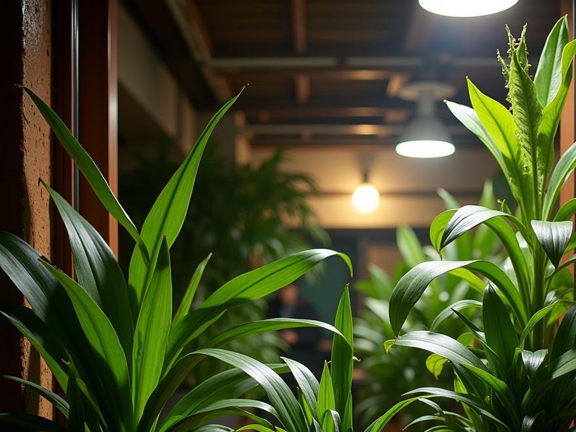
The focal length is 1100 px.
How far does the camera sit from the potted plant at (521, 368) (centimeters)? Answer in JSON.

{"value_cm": 118.9}

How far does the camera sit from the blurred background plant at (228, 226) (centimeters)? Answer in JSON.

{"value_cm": 284.2}

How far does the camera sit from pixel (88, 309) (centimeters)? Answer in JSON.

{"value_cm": 109.7}

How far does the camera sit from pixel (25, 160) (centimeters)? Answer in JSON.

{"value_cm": 118.3}

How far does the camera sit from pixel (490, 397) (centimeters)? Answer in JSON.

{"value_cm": 121.3}

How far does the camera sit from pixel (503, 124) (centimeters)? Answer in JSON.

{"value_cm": 122.2}

